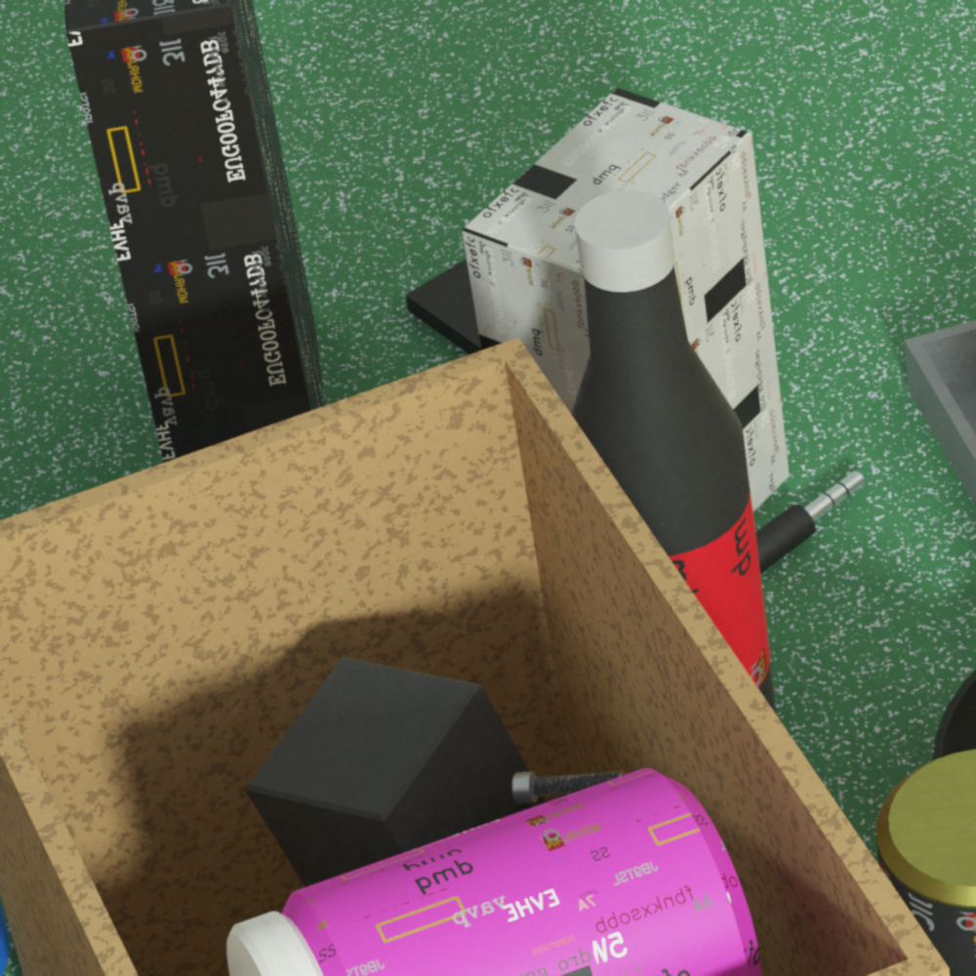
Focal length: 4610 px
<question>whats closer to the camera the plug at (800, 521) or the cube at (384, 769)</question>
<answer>The cube</answer>
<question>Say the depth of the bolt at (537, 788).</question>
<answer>1.37 m</answer>
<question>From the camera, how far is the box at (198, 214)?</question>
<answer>1.53 m</answer>
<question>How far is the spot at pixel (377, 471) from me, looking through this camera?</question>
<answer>1.42 m</answer>
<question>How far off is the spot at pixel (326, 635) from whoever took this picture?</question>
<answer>1.45 m</answer>
